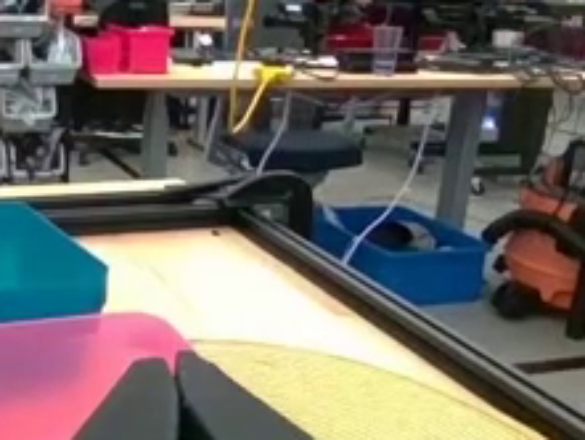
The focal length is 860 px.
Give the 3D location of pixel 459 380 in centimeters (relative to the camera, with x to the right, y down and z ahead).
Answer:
(9.6, 9.8, 55.5)

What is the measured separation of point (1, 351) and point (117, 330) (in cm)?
5.9

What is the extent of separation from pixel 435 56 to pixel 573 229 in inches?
33.75

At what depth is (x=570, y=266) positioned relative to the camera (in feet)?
8.78

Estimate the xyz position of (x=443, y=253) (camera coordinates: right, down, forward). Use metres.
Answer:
(0.427, 0.102, 2.746)

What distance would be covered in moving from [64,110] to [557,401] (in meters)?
1.91

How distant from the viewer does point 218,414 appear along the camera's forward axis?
0.09m

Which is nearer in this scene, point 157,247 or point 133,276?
point 133,276

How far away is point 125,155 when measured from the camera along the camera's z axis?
124.11 inches

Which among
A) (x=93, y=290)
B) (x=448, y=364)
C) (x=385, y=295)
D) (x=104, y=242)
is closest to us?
(x=93, y=290)

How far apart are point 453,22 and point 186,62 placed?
161.9cm

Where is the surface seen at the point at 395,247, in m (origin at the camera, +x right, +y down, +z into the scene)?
(0.308, 0.091, 2.907)

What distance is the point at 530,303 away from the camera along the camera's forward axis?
2813mm

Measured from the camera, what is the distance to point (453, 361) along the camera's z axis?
1.871ft

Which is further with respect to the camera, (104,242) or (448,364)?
(104,242)

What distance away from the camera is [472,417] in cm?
51.0

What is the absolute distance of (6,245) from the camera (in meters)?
0.58

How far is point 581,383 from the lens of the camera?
7.842 feet

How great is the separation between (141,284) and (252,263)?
10.5 cm

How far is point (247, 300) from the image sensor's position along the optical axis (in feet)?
2.10

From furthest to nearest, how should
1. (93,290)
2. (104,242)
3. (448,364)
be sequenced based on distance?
1. (104,242)
2. (448,364)
3. (93,290)

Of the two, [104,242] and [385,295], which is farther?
[104,242]

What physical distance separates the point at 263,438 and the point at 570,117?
14.588 ft
